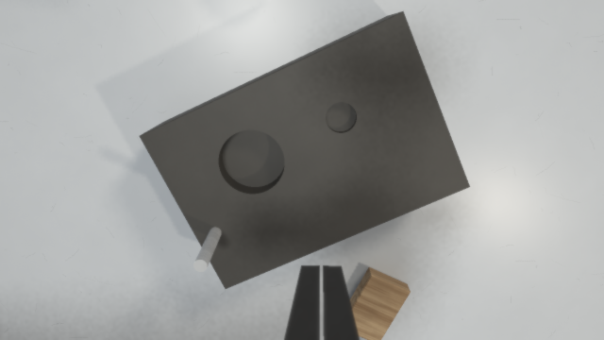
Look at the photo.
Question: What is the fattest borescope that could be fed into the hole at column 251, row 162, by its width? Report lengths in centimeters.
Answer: 4

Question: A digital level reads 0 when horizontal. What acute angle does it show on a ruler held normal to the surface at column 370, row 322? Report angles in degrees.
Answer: 90

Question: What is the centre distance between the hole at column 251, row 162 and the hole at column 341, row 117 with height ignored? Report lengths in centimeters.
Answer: 6

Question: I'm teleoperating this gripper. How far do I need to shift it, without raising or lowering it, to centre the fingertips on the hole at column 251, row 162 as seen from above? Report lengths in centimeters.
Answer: 4

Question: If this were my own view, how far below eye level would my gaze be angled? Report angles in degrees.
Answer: 74

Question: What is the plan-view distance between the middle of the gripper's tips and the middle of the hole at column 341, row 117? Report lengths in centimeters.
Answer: 4

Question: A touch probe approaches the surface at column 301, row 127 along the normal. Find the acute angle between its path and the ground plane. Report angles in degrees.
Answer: 90

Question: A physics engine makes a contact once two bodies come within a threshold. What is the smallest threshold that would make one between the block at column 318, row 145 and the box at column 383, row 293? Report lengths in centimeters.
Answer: 5

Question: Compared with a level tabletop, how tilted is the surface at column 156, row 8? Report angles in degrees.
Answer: 0

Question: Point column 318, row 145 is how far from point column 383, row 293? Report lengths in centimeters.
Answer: 14

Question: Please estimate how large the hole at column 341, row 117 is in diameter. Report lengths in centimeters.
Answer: 2

